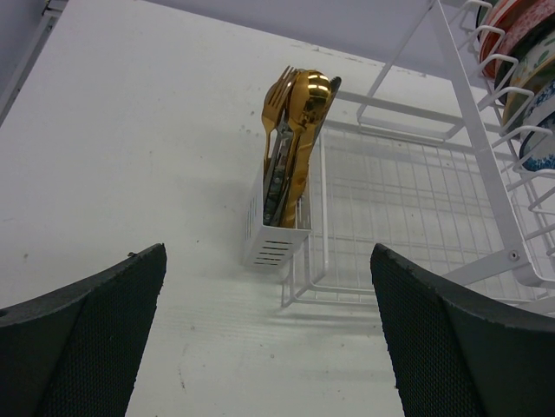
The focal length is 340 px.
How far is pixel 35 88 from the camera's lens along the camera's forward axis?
0.451 m

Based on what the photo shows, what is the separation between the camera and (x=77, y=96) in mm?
461

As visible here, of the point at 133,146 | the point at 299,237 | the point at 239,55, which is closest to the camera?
the point at 299,237

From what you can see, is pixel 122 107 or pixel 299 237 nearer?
pixel 299 237

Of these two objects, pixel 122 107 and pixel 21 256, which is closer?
pixel 21 256

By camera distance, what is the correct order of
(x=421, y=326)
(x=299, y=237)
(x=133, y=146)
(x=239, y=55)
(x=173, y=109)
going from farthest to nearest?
(x=239, y=55), (x=173, y=109), (x=133, y=146), (x=299, y=237), (x=421, y=326)

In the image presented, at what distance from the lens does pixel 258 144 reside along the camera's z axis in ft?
1.650

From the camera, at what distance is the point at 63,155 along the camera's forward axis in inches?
16.45

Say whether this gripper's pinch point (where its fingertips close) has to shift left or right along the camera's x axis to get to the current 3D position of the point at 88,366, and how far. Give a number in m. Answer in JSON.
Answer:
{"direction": "left", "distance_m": 0.047}

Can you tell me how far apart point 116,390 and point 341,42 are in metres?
0.684

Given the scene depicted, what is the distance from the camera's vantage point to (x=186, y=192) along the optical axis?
1.437ft

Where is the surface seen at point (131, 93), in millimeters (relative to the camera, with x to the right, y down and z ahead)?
(-220, -171, 486)

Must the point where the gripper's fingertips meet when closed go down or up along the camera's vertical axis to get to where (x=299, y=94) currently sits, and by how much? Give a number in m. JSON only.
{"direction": "up", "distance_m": 0.130}

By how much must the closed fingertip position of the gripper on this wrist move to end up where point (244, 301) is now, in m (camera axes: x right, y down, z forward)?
(-0.037, 0.080, 0.246)

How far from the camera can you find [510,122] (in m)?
0.264

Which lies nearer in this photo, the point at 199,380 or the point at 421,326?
the point at 421,326

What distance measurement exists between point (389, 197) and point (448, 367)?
466 mm

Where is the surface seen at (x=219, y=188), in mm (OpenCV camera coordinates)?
(-85, -30, 452)

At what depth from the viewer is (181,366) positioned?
1.141 ft

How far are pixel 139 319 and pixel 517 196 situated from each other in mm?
666

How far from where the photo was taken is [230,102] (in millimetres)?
525

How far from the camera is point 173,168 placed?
1.473 ft

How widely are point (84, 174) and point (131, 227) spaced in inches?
3.66

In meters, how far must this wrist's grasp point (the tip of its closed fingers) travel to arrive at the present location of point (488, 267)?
0.170

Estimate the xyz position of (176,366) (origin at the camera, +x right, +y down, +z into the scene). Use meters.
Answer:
(-0.110, 0.159, 0.346)

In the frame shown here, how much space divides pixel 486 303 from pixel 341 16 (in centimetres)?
64.8

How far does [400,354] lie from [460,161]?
57.9cm
